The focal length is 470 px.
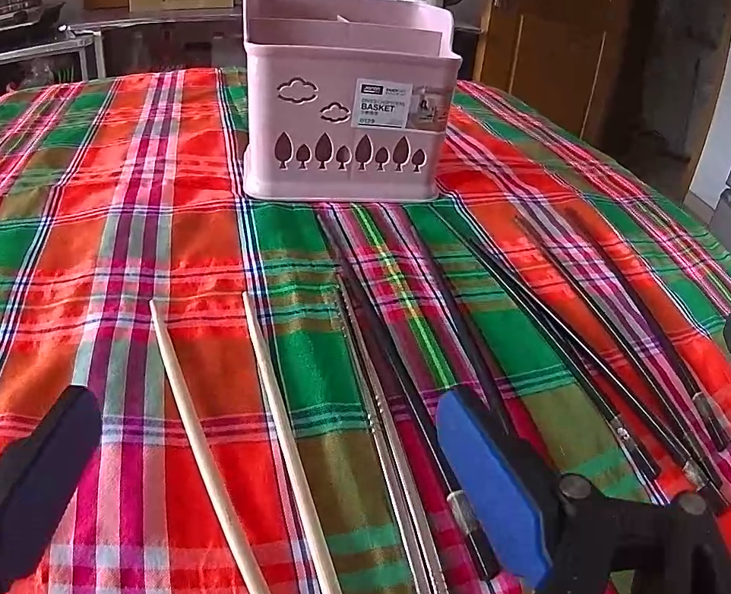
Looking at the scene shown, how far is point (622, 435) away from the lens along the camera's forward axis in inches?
7.90

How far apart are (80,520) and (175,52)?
1.52m

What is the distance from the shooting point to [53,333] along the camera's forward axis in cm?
19.2

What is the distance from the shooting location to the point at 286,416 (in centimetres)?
18.5

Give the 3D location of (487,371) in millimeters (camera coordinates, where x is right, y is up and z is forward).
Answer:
(60, -36, 220)

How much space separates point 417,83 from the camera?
11.29 inches

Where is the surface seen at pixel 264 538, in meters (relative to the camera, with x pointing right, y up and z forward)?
(-0.031, -0.085, 0.145)

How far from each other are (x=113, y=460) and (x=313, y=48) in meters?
0.25

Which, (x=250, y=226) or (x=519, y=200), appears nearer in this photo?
(x=250, y=226)

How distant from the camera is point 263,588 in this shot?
5.04 inches

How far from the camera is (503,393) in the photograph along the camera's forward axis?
0.702 ft

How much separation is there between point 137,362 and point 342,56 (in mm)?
214

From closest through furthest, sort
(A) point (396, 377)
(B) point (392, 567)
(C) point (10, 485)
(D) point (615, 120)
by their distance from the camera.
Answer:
1. (C) point (10, 485)
2. (B) point (392, 567)
3. (A) point (396, 377)
4. (D) point (615, 120)

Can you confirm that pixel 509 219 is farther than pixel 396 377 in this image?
Yes

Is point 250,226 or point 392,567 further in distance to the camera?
point 250,226

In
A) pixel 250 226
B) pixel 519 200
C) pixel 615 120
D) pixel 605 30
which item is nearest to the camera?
pixel 250 226

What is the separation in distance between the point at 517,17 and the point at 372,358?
148.8 cm

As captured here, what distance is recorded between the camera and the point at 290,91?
0.27m

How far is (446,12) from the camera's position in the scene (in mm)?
299

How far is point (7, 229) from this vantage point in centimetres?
24.3

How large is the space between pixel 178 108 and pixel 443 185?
0.965 ft

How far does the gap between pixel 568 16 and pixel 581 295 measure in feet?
5.16

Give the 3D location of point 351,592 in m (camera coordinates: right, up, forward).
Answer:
(0.000, -0.100, 0.135)
